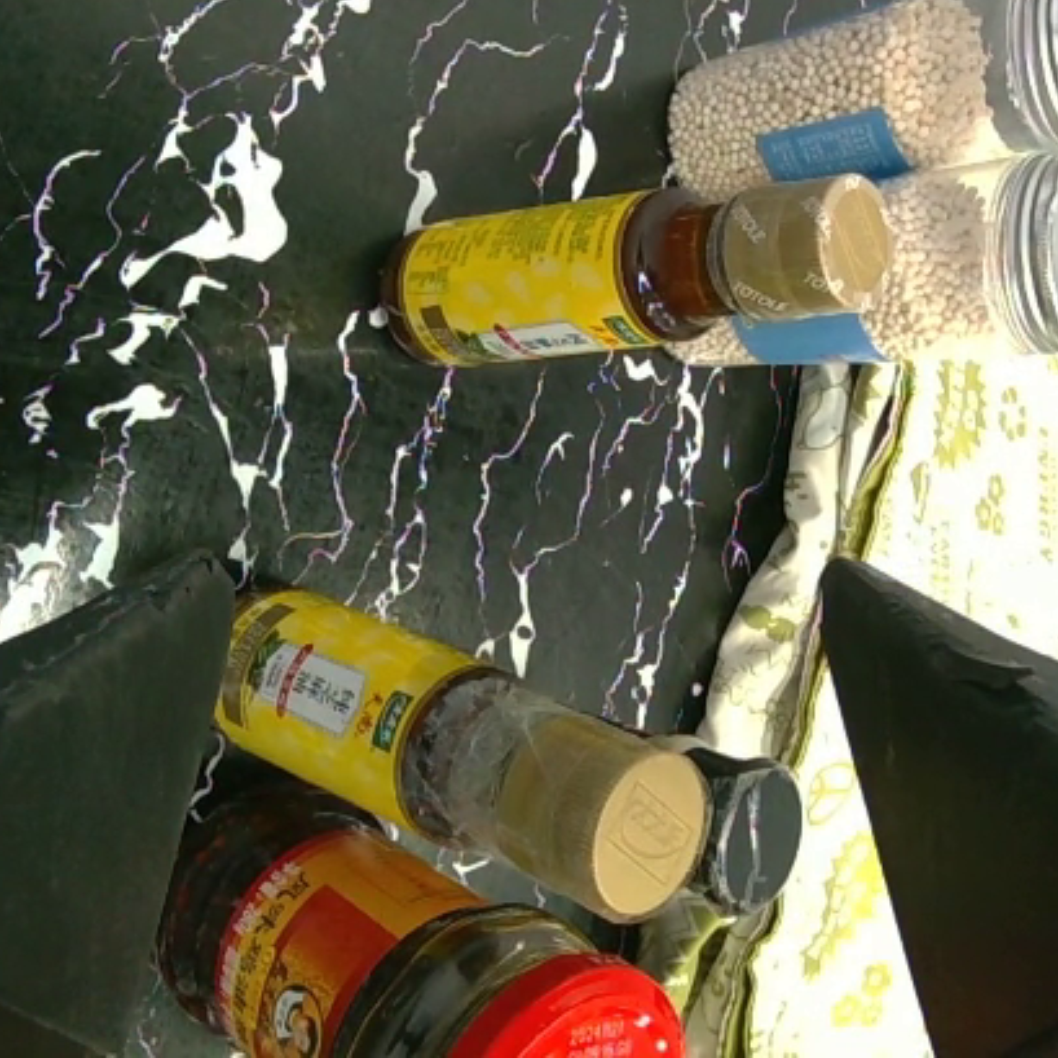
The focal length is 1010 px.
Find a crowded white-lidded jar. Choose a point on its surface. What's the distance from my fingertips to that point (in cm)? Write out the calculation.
Where the fingertips would meet: at (531, 578), depth ≈ 14.9 cm
Crowded white-lidded jar: at (1010, 60), depth ≈ 28.7 cm
Ahead = object depth - fingertip depth = 28.7 - 14.9 = 13.8 cm
Right of the fingertips ≈ 13.6 cm
Down from the fingertips ≈ -13.0 cm
Straight-line distance = √(ahead² + right² + down²) = √(13.8² + 13.6² + (-13.0)²) = 23.3 cm
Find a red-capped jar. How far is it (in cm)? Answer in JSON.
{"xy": [314, 942], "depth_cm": 21.7}
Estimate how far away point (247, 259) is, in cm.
27.8
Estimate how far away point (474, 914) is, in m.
0.208
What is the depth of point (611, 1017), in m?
0.188
